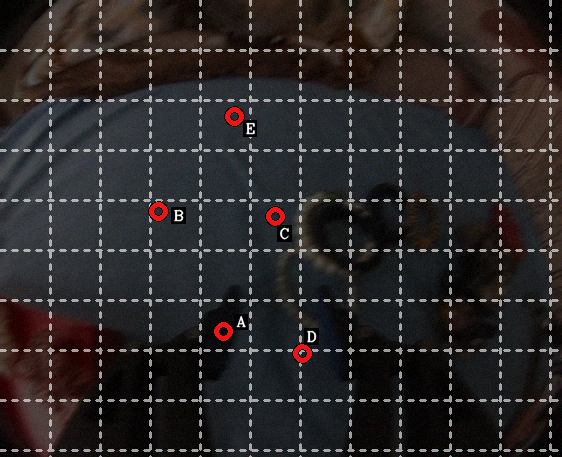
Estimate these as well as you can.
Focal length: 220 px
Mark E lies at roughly 20.3 cm from the camera.
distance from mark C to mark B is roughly 9.0 cm
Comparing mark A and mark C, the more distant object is mark C.
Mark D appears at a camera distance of 12.0 cm.
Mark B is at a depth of 14.6 cm.
